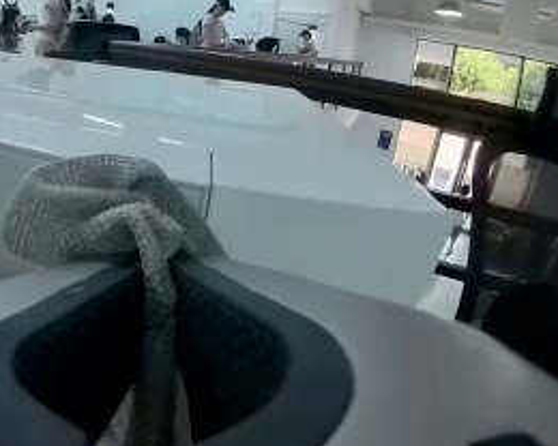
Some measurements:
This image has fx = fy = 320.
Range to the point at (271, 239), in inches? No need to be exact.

Somewhere near 5 inches.

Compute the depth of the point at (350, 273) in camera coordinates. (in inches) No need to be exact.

About 6 inches.

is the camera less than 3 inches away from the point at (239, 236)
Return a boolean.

false

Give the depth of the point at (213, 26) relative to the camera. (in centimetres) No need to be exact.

About 335 centimetres.

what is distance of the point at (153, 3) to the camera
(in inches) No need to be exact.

About 179 inches.

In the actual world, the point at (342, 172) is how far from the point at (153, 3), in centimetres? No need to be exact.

~617 centimetres

